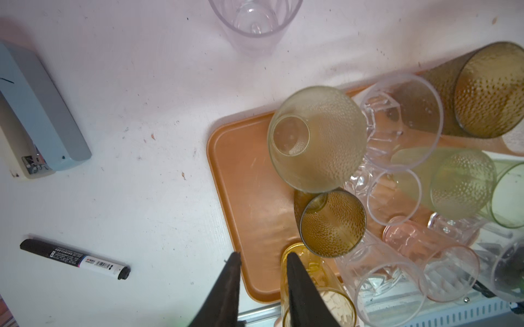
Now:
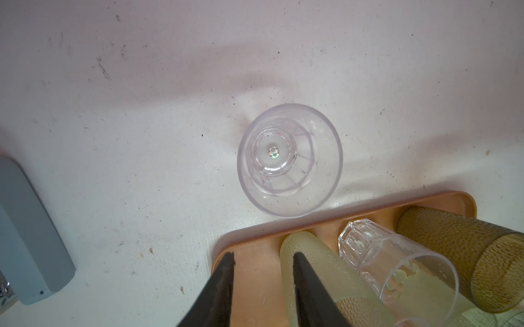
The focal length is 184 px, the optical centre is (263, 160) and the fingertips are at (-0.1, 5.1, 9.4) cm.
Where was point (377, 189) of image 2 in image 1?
[367, 69]
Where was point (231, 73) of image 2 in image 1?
out of view
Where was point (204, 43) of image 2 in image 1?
out of view
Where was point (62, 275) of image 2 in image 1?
[79, 151]
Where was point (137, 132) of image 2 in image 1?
[130, 19]
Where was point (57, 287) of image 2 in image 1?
[77, 157]
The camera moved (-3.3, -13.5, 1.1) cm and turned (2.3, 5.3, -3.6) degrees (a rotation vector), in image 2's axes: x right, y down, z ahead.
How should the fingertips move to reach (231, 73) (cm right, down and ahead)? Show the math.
Same point in image 1: out of view, so can't triangulate
Depth ≈ 20.8 cm
Right of the camera ≈ -3.6 cm
Down from the camera ≈ -9.3 cm
From the fingertips = (right, down, depth) - fingertips = (-3.6, -9.3, 20.8) - (-0.1, 5.1, 9.4) = (-3.5, -14.4, 11.4) cm
Between the fingers? no
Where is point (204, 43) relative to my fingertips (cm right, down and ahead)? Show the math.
Same point in image 1: out of view, so can't triangulate
Depth ≈ 20.1 cm
Right of the camera ≈ -6.5 cm
Down from the camera ≈ -12.0 cm
From the fingertips = (right, down, depth) - fingertips = (-6.5, -12.0, 20.1) - (-0.1, 5.1, 9.4) = (-6.4, -17.1, 10.7) cm
Between the fingers? no
